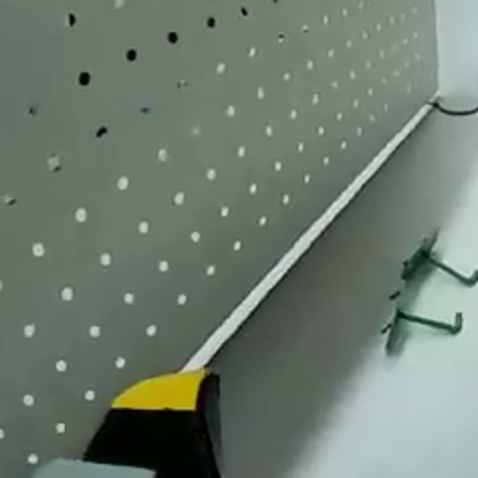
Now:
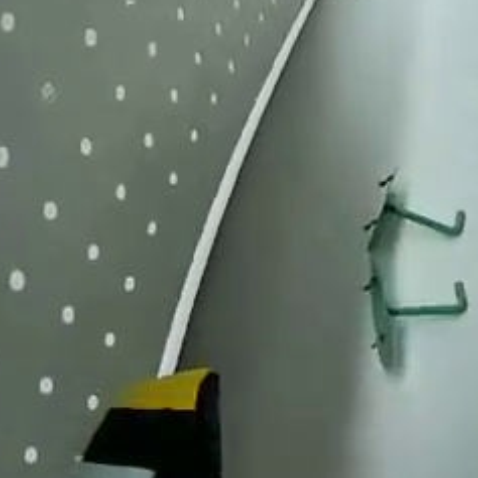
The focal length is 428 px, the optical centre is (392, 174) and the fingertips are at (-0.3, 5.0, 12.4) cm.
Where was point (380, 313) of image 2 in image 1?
[395, 313]
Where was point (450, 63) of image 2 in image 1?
out of view
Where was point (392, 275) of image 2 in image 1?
[412, 296]
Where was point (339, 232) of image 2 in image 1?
[386, 264]
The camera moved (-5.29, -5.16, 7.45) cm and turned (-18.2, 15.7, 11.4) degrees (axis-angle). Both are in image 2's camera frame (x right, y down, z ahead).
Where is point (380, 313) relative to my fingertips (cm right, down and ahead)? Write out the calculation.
In image 1: (395, 313)
Lens distortion: small
With the camera's turn undone = (395, 313) rotated by (18.2, -15.7, -11.4) degrees = (292, 183)
Disparity in y = 183 - 313 = -130 px
Pixels from centre = 183 - 174 = 9 px
Depth = (focal length * move down - pixels from centre * move ahead) / disparity = (428 * (-5.16) - 9 * 7.45) / (-130) = (-2208.48 - 67.05) / (-130) = -2275.53 / (-130) = 17.5 cm
Right of the camera ~ -0.5 cm
Down from the camera ~ 5.9 cm
Offset = (right, down, depth) - fingertips = (-0.5, 5.9, 17.5) - (-0.3, 5.0, 12.4) = (-0.2, 0.9, 5.1) cm
Between the fingers? no
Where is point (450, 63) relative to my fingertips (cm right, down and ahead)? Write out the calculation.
In image 1: out of view, so can't triangulate
Depth by eye ~ 29.1 cm
Right of the camera ~ 4.1 cm
Down from the camera ~ -7.8 cm
Offset = (right, down, depth) - fingertips = (4.1, -7.8, 29.1) - (-0.3, 5.0, 12.4) = (4.4, -12.8, 16.7) cm
Between the fingers? no
